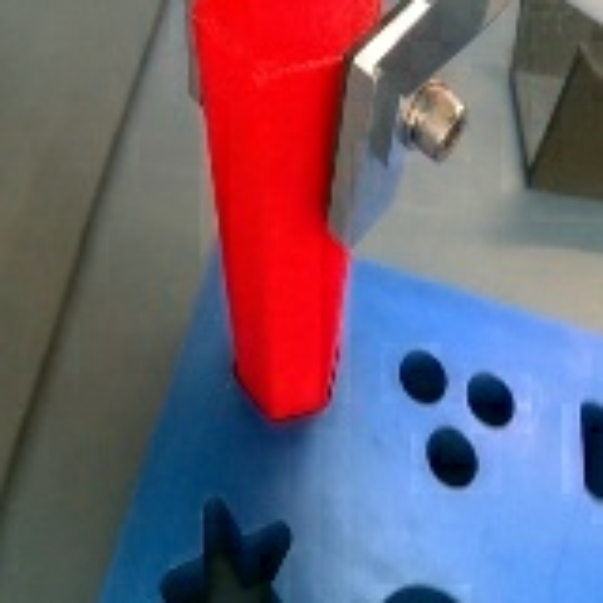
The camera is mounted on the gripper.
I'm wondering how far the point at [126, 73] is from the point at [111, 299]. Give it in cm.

12.6 cm.

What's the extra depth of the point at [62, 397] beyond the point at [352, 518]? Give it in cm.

6.5 cm.

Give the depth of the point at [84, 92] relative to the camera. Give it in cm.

33.1 cm.

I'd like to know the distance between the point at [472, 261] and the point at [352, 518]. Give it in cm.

16.4 cm.

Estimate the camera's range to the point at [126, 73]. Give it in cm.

36.5 cm.

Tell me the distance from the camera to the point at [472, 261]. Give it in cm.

33.7 cm.

